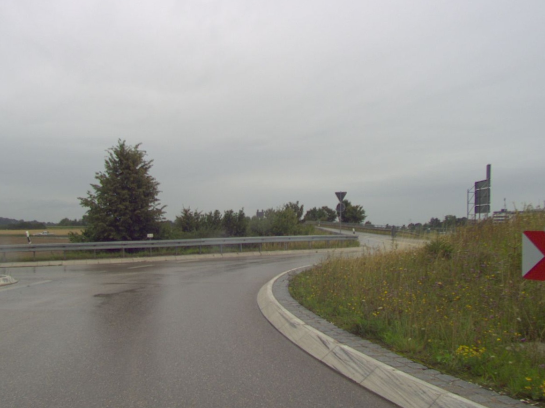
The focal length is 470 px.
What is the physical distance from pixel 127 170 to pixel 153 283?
14.3 meters

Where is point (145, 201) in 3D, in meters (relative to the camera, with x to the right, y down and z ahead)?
(-7.22, -0.12, 26.00)

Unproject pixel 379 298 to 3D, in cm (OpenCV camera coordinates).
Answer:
(171, 149, 774)

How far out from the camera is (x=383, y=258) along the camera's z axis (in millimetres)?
13080

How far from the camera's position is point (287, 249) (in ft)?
91.4

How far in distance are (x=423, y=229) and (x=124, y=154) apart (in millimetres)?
58908

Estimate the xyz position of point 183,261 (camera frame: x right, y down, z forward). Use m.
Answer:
(-4.13, 2.62, 21.32)

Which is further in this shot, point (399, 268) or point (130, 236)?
point (130, 236)

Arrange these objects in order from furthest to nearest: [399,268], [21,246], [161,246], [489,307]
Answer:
1. [161,246]
2. [21,246]
3. [399,268]
4. [489,307]

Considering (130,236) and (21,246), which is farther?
(130,236)

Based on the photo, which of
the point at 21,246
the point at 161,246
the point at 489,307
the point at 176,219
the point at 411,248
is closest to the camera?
the point at 489,307

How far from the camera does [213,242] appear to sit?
2332cm

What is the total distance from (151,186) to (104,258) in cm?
610

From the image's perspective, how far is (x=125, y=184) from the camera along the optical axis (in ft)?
83.5

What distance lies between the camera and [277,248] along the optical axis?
28874mm

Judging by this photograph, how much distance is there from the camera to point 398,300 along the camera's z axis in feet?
24.8

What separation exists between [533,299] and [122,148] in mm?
22678

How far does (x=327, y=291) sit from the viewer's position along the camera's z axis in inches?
328

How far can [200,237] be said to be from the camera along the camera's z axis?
2771 cm

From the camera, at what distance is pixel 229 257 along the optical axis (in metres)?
23.3

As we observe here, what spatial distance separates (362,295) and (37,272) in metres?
16.9

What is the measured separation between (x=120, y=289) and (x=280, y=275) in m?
4.19

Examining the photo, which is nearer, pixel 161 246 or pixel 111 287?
pixel 111 287
